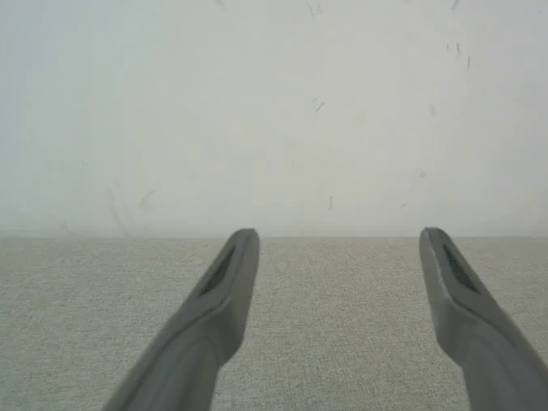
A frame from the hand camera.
Camera distance of the spot at pixel <220, 53>? I need it in cm.
44.2 cm or so.
farther from camera: the spot at pixel <75, 332> or the spot at pixel <97, 83>?
The spot at pixel <97, 83>.
How far from the camera would you say the spot at pixel <87, 34> is? I need it in cm.
That's 43.1 cm.
In terms of distance to the camera, which is greater: the spot at pixel <531, 167> or the spot at pixel <278, 258>?
That would be the spot at pixel <531, 167>.
Let me know whether the spot at pixel <329, 283> is farther from the camera than 20 cm.
yes
Now find how far the spot at pixel <87, 34> is from the spot at pixel <531, 167>. I need it in cm.
The distance is about 58.5 cm.
